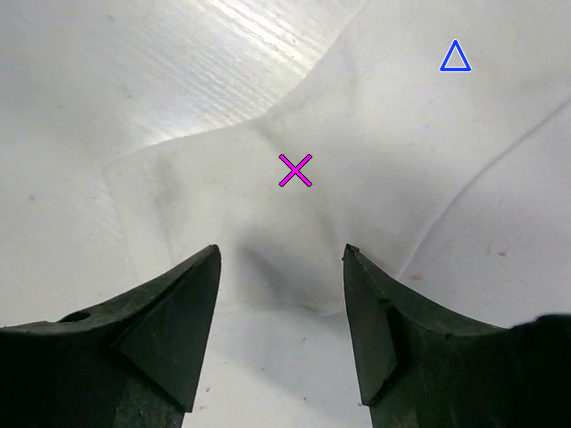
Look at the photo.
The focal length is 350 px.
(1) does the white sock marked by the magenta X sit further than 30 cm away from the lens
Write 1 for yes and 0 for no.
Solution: 0
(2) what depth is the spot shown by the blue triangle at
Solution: 14 cm
